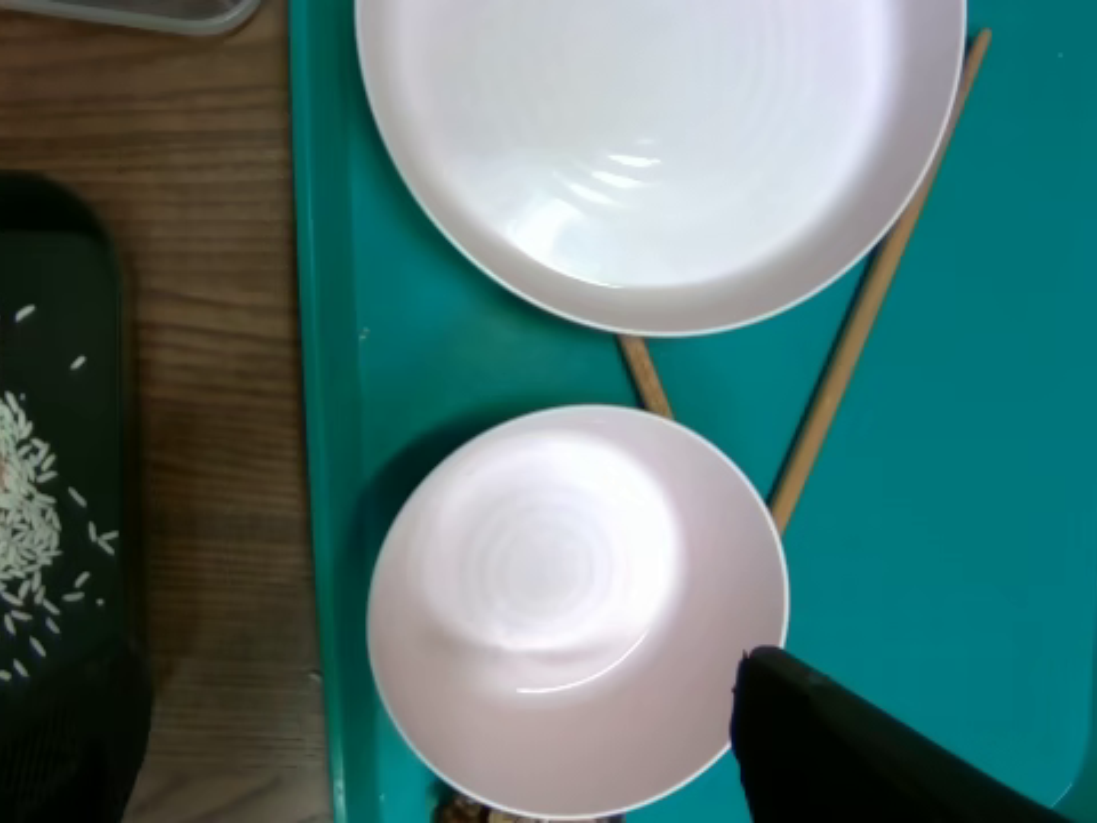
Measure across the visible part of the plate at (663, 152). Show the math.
True size ~ 16.7 cm
Edge pixels: (398, 168), (926, 168)
Size in the image = 926 - 398 = 528 px
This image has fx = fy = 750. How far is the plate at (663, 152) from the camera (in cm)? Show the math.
Distance = focal length * true size / size in the image = 750 * 16.7 / 528 = 23.7 cm
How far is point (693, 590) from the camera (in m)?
0.244
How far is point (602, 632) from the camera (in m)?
0.251
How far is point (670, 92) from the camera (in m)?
0.237
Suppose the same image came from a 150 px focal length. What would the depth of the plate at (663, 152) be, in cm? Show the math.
Distance = focal length * true size / size in the image = 150 * 16.7 / 528 = 4.7 cm
